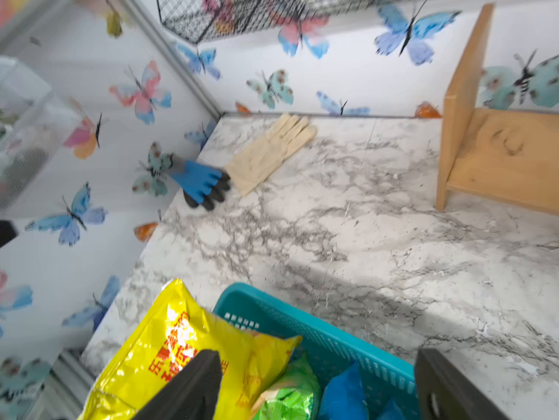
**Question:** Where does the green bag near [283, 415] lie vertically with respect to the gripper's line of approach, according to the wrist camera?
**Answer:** Down: 14.6 cm.

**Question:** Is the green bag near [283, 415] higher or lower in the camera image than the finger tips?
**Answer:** Lower.

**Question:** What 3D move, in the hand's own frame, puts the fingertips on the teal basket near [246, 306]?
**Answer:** Left: 10.7 cm, down: 20.4 cm and forward: 24.2 cm.

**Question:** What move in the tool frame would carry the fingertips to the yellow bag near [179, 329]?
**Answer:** Left: 10.9 cm, down: 7.5 cm and forward: 8.2 cm.

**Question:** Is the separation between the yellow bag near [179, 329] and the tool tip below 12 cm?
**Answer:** No.

